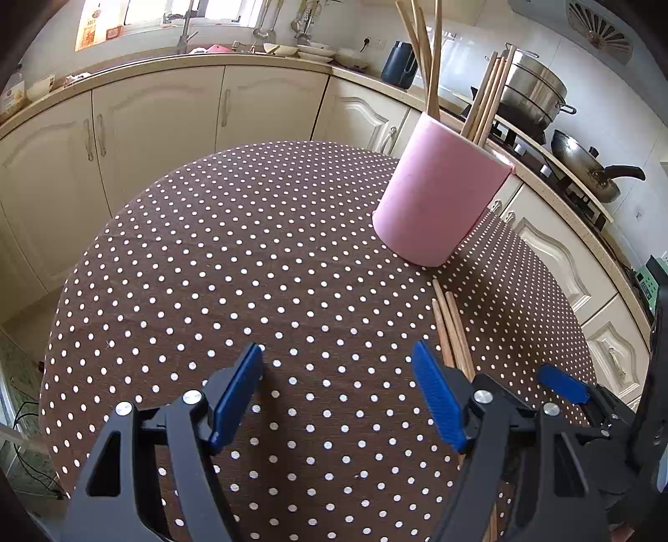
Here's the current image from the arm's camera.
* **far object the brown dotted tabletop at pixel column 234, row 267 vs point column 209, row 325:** brown dotted tabletop at pixel column 234, row 267
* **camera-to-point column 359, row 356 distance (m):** 0.141
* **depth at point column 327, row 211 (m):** 0.222
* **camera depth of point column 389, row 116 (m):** 0.716
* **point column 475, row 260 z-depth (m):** 0.248
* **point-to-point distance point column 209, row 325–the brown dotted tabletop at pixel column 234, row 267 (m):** 0.044
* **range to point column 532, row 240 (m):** 0.539
